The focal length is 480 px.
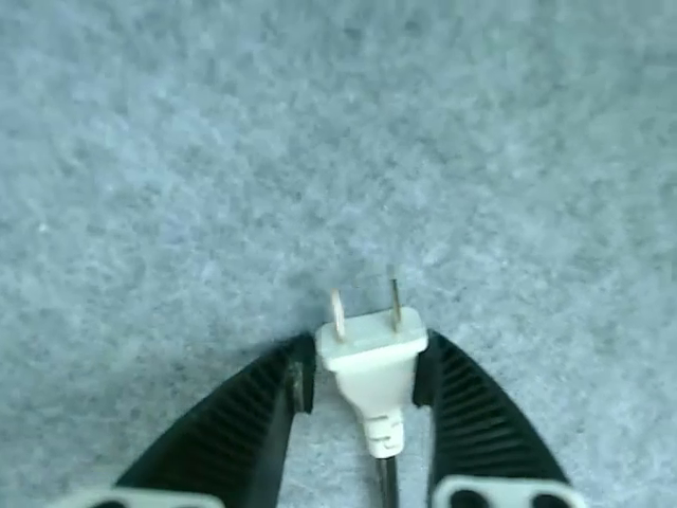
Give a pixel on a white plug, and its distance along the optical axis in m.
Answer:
(372, 341), 0.110 m

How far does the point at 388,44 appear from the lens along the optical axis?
98 millimetres

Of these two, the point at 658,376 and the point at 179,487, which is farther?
the point at 658,376

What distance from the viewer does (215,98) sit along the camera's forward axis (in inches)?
3.75

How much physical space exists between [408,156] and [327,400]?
0.07 m

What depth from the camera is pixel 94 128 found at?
0.306 feet

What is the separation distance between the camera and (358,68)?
0.322 feet

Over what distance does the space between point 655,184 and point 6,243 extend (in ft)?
0.49

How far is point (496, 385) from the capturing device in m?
0.10

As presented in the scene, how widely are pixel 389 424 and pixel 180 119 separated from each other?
8.6 centimetres

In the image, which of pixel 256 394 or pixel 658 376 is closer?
pixel 256 394

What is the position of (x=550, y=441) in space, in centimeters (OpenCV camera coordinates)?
(6.0, 5.6, 14.4)

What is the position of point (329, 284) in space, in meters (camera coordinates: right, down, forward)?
(-0.005, 0.007, 0.114)

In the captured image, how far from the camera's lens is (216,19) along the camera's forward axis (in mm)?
91

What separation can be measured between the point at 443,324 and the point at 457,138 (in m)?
0.05

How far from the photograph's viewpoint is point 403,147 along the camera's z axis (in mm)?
106

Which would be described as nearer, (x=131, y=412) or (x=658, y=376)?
(x=131, y=412)

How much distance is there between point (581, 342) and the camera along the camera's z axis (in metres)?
0.13
